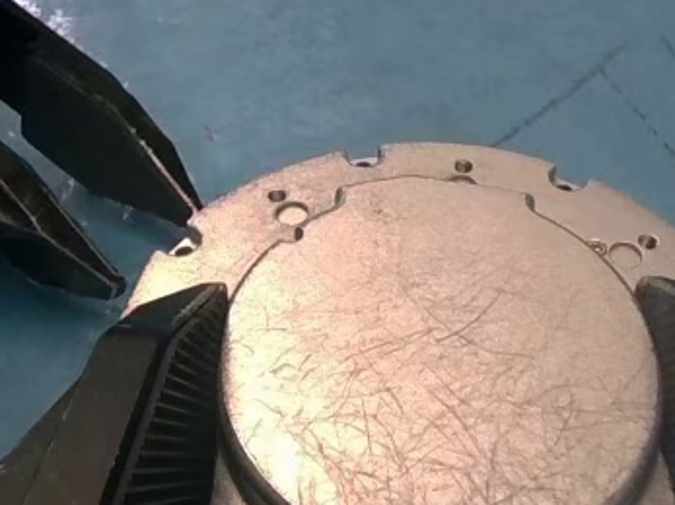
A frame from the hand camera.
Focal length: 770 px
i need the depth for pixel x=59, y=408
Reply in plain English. Relative to the camera, pixel x=59, y=408 sits at a depth of 75 mm.
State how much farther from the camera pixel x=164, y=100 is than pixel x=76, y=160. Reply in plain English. From the camera, pixel x=164, y=100 is more distant than pixel x=76, y=160 by 44 mm.
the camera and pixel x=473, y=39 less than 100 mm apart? no
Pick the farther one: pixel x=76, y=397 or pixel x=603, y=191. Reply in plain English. Of the two, pixel x=76, y=397 and pixel x=603, y=191, the farther is pixel x=603, y=191.
